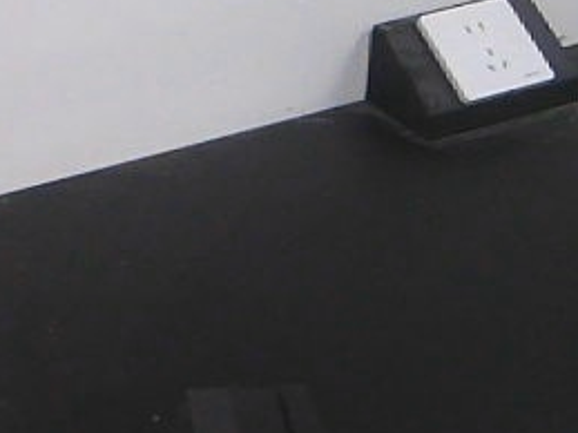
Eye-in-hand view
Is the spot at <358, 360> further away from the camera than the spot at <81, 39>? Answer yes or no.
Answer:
no
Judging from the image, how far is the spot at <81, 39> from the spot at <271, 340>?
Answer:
Around 0.27 meters, point to point.
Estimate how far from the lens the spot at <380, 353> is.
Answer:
Somewhere near 0.69 meters.
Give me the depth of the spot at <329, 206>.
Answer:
Close to 0.83 meters.
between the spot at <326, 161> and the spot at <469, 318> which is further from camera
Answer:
Looks like the spot at <326, 161>.
